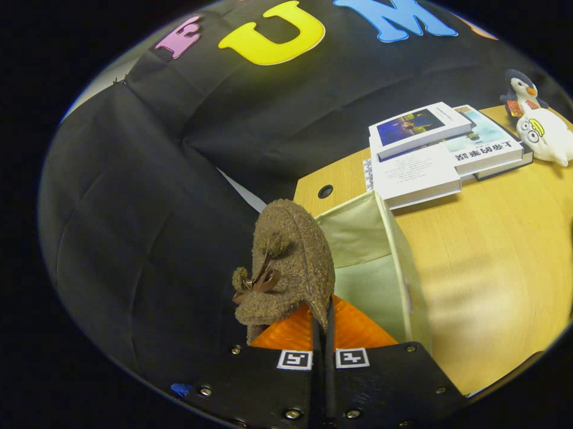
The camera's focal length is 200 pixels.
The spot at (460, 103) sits 34.7 centimeters from the camera.
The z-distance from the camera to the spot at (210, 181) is 85.6 centimeters.
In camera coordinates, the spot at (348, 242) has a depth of 30.1 centimeters.
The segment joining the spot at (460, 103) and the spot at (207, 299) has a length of 126.5 centimeters.
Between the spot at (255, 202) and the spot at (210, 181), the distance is 28.6 centimeters.
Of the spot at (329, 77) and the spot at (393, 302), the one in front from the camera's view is the spot at (393, 302).
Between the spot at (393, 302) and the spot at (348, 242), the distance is 13.8 centimeters.
